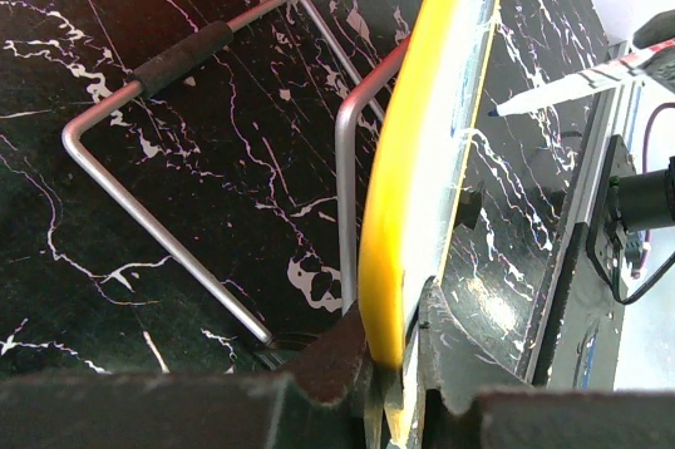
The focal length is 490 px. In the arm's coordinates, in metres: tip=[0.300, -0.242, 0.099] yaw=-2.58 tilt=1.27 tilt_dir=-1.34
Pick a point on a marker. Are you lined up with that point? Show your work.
Marker: at (622, 70)
Spot straight below the gripper: (244, 313)
Offset right in the picture ≈ 0.068 m
Offset up in the picture ≈ 0.088 m
Picture right, in the arm's axes = (cos(yaw), sin(yaw)) = (cos(-2.58), sin(-2.58)) = (-0.846, -0.533)
Picture up, in the arm's axes = (-sin(yaw), cos(yaw)) = (0.533, -0.846)
Move = offset right × picture right + offset up × picture up = 0.068 × (-0.846, -0.533) + 0.088 × (0.533, -0.846) = (-0.011, -0.111) m
New position = tip + move = (0.300, -0.242) + (-0.011, -0.111) = (0.289, -0.353) m
Length of the move = √((-0.011)² + (-0.111)²) = 0.112 m
Lined up (within 0.02 m)? 0.112 ≥ 0.02, so no
